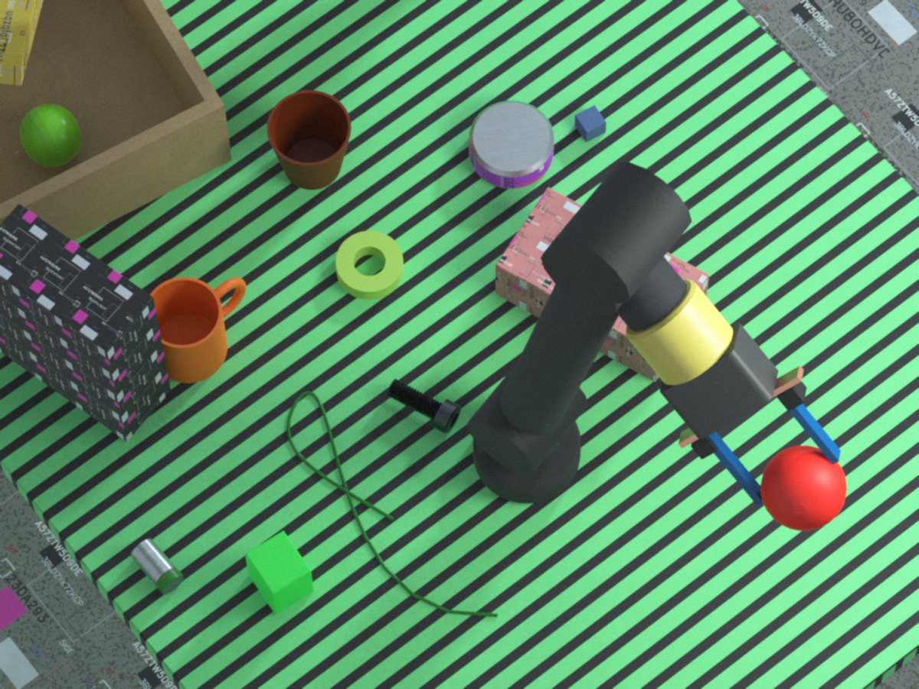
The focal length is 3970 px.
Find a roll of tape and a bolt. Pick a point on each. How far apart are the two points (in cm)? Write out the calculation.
Roll of tape: at (376, 282), depth ≈ 390.2 cm
Bolt: at (426, 405), depth ≈ 384.5 cm
Offset in the image plane ≈ 13.0 cm
Depth offset = 390.2 - 384.5 = 5.7 cm
Distance = √(offset in the image plane² + depth offset²) = √(13.0² + 5.7²) = 14.2 cm
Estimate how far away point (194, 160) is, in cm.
393.5
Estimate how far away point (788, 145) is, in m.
3.981
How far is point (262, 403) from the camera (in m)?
3.872
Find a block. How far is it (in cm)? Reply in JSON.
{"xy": [590, 123], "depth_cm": 396.7}
